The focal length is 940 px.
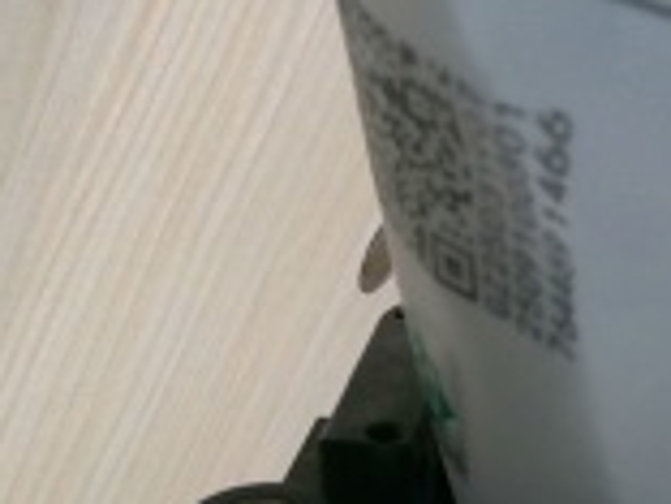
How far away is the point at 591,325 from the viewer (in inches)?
2.29

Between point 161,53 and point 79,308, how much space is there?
0.073m

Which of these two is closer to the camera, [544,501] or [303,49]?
[544,501]

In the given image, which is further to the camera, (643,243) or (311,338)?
(311,338)

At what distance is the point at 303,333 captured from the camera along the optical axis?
16.20 inches

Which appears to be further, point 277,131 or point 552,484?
point 277,131

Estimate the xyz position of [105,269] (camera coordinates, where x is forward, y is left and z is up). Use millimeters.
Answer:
(276, 60, -5)

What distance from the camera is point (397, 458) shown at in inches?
3.09

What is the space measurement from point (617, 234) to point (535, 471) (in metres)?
0.023

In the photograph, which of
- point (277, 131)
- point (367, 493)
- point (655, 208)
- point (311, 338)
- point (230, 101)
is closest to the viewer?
point (655, 208)

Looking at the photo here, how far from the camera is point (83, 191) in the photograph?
254 millimetres

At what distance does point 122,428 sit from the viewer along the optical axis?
1.059 feet

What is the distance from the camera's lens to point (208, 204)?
0.304 metres

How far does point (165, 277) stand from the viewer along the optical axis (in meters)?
0.302

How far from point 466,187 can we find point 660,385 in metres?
0.018

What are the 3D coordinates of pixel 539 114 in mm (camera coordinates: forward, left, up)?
(52, -12, 8)

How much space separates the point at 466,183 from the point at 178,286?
258 mm

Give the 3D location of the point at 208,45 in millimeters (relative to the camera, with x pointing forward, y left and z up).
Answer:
(267, 32, 55)

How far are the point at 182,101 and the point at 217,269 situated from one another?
0.073m

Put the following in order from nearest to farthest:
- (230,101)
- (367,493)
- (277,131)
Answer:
(367,493) → (230,101) → (277,131)

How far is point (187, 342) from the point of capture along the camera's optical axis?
1.089 ft

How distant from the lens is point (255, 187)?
12.66 inches

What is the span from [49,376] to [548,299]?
24.0cm
